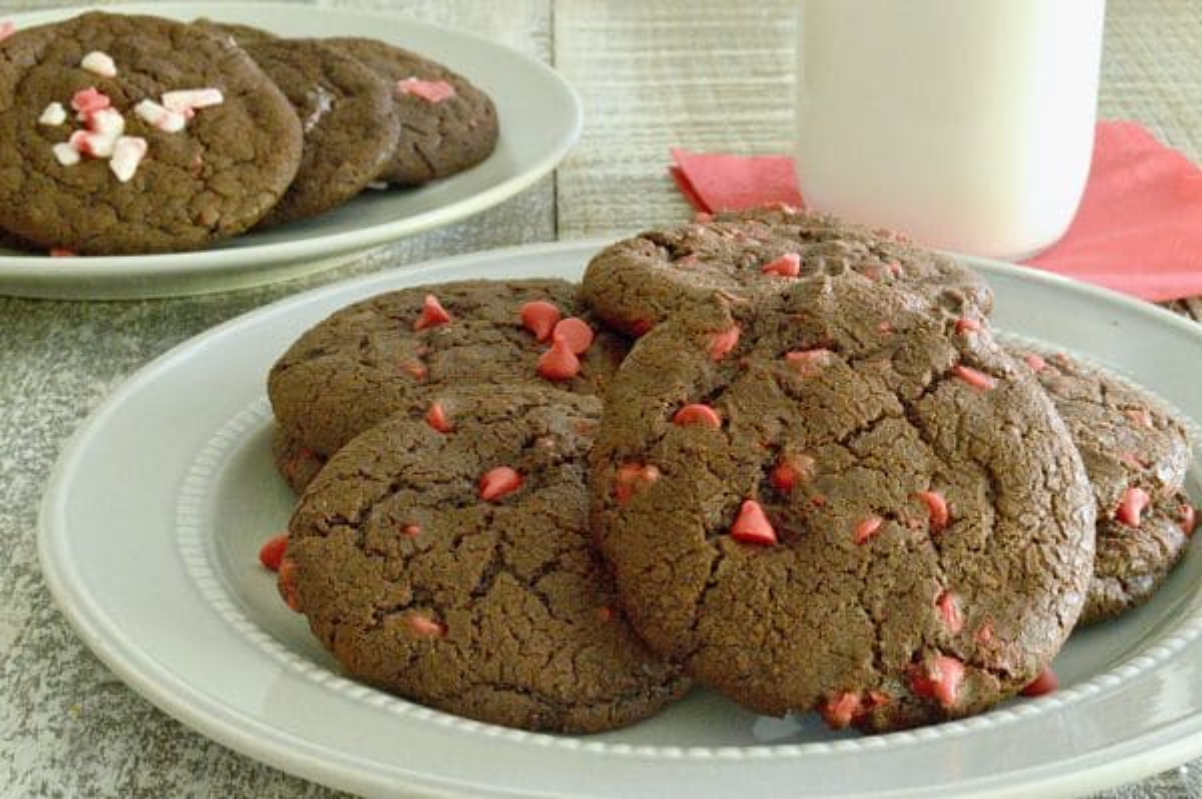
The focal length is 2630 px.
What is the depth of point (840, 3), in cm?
56.8
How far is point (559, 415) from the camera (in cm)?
42.2
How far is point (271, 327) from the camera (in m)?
0.506
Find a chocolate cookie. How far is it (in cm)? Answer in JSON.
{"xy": [844, 507], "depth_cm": 38.6}
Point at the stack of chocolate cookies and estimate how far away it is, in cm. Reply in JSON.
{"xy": [714, 489], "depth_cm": 38.7}
